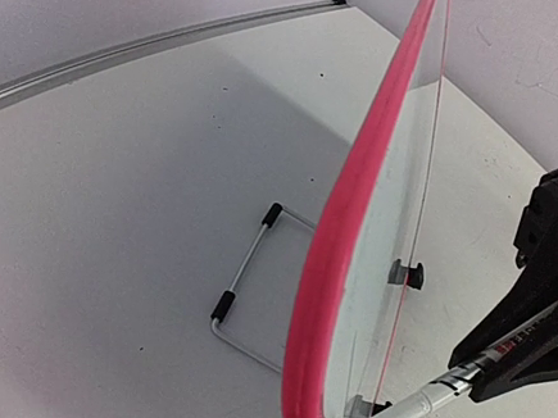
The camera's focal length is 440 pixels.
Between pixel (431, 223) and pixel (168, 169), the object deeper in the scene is pixel (431, 223).
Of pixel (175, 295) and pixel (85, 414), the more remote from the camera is pixel (175, 295).
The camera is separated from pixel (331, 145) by 53.3 centimeters.
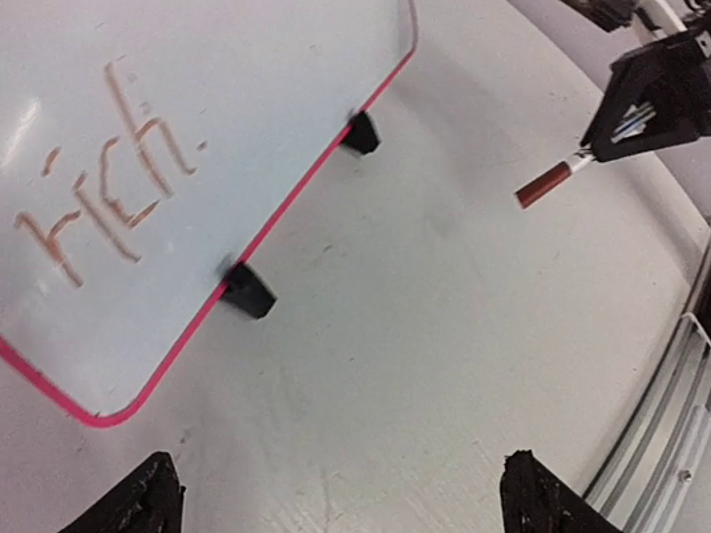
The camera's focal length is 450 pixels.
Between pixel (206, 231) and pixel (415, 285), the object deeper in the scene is pixel (415, 285).
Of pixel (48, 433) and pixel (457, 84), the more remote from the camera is pixel (457, 84).
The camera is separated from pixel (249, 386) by 23.4 centimeters.
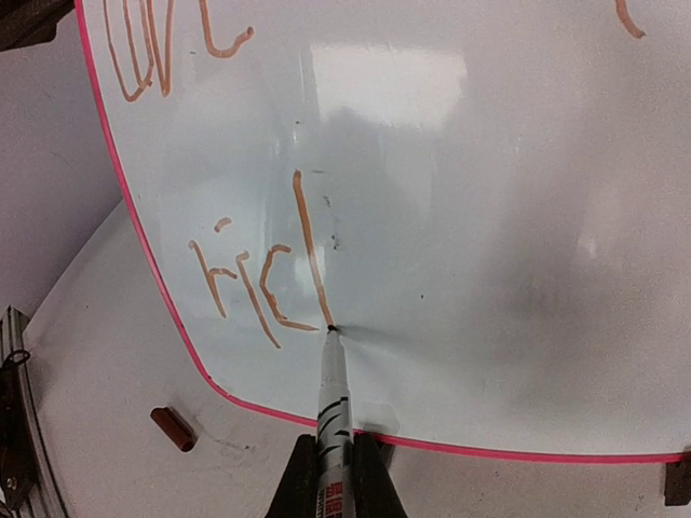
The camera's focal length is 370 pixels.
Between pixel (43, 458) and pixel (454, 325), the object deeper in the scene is pixel (43, 458).
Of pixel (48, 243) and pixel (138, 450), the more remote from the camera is pixel (48, 243).
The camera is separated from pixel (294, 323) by 15.1 centimeters.
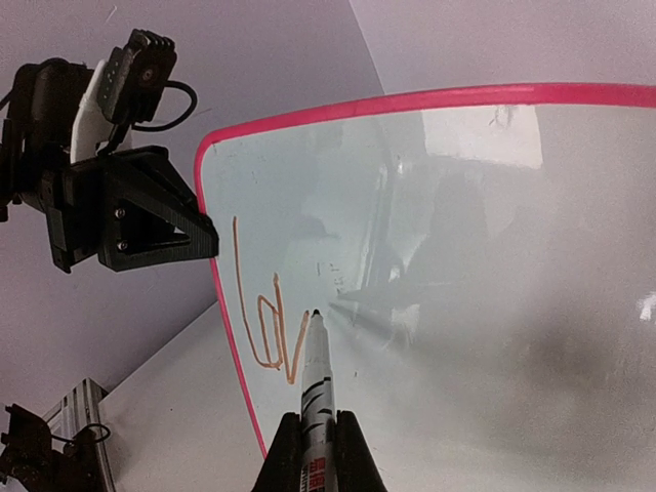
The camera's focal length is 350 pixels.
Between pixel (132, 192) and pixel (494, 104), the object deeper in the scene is pixel (132, 192).
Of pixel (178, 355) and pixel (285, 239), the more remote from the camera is pixel (178, 355).
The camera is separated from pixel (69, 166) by 16.8 centimeters.
